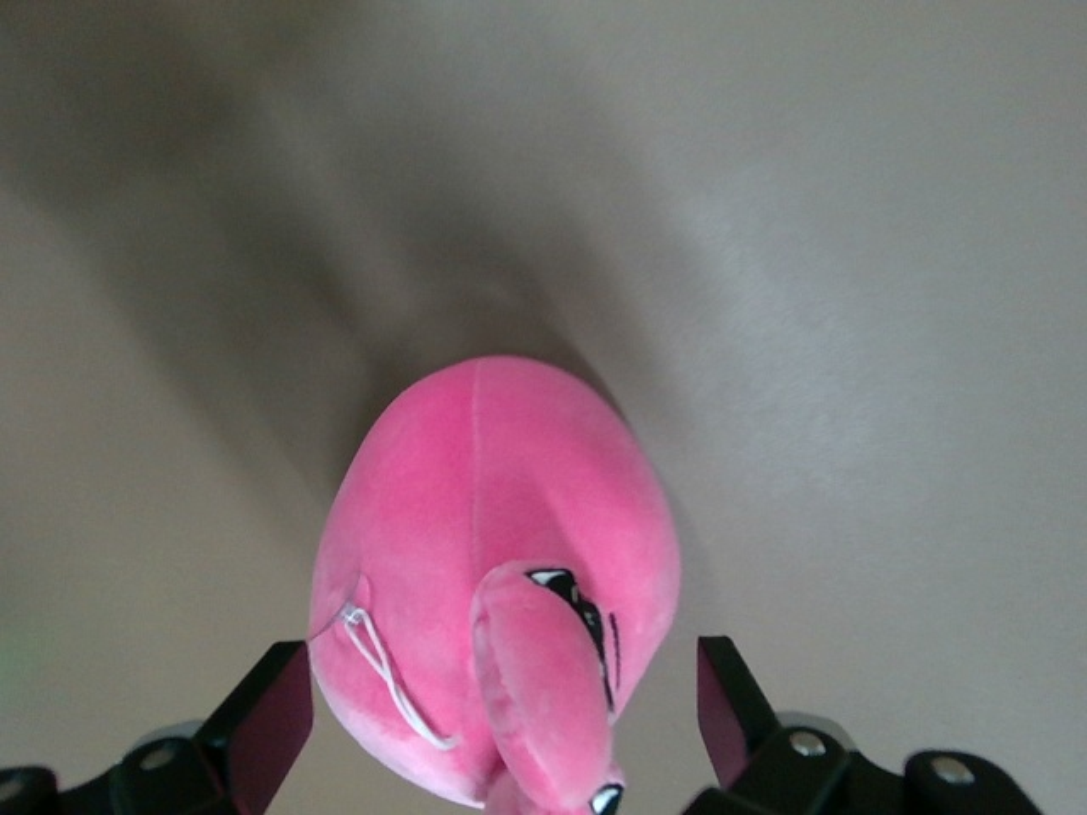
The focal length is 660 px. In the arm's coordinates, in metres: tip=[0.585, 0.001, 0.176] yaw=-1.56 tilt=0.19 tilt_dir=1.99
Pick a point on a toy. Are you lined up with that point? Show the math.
Toy: pixel (496, 576)
Spot straight below the gripper: (504, 649)
Error right in the picture ~ -0.003 m
Error up in the picture ~ 0.016 m
Picture right, in the arm's axes = (cos(yaw), sin(yaw)) = (cos(-1.56), sin(-1.56)) = (0.011, -1.000)
Picture up, in the arm's axes = (-sin(yaw), cos(yaw)) = (1.000, 0.011)
Move = error right * picture right + error up * picture up = -0.003 * (0.011, -1.000) + 0.016 * (1.000, 0.011) = (0.016, 0.003) m
Target = tip + move = (0.585, 0.001) + (0.016, 0.003) = (0.601, 0.004) m
Length of the move = sqrt(0.016**2 + 0.003**2) = 0.016 m
Lined up (within 0.02 m)? 0.016 < 0.02, so yes
